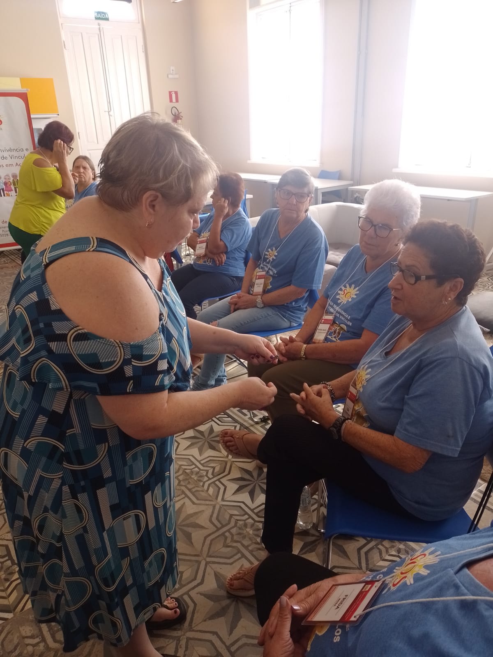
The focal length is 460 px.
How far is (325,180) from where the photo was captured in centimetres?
662

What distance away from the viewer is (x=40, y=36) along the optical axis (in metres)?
6.87

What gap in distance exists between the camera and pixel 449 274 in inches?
51.4

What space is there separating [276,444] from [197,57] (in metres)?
9.03

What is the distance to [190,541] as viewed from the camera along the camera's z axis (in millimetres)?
1905

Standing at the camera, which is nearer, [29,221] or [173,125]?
[173,125]

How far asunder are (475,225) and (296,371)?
14.4 ft

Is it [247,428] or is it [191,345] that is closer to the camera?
[191,345]

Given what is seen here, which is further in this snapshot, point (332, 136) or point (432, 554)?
point (332, 136)

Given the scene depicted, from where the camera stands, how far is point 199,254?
134 inches

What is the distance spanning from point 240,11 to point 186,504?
26.5ft

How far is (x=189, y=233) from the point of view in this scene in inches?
41.1

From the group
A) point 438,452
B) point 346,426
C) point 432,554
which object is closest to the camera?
point 432,554

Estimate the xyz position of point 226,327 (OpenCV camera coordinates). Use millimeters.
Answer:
(-113, -4, 2672)

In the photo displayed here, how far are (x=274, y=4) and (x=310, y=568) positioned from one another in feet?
26.7

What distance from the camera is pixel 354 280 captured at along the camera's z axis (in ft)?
6.72

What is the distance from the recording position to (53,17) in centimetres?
693

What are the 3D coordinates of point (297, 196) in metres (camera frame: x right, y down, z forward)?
(0.28, -0.74, 2.56)

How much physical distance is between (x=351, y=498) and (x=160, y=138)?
3.81ft

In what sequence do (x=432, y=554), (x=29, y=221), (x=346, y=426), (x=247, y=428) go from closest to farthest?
(x=432, y=554) < (x=346, y=426) < (x=247, y=428) < (x=29, y=221)

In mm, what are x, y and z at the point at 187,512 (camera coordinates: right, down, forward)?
(-265, 821, 2057)

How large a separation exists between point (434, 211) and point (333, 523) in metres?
5.12

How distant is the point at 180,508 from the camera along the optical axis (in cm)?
208
